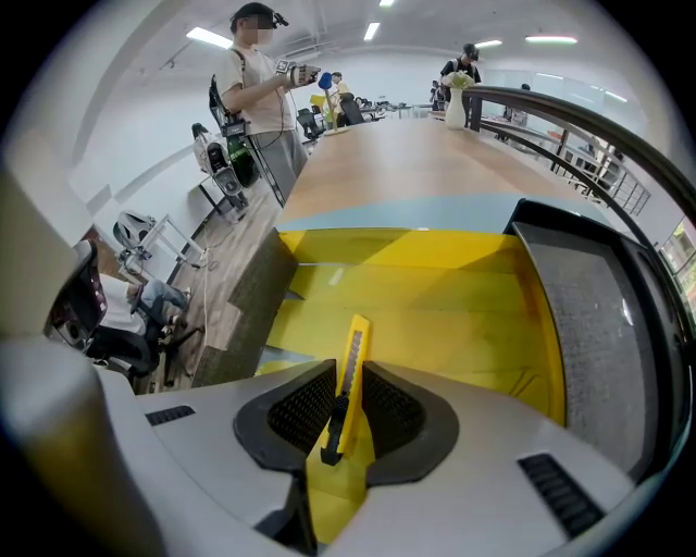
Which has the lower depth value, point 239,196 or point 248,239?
point 248,239
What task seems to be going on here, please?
Picking up or placing a yellow utility knife with a gripper.
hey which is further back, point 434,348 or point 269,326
point 269,326
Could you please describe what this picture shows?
A gripper's dark jaws are around a yellow utility knife above a yellow tray-like container at the end of a long table, with people and chairs in a bright office-like room behind.
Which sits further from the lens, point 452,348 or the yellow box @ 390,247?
the yellow box @ 390,247
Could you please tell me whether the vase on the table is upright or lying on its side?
The vase is standing upright.
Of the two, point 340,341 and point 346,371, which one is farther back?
point 340,341
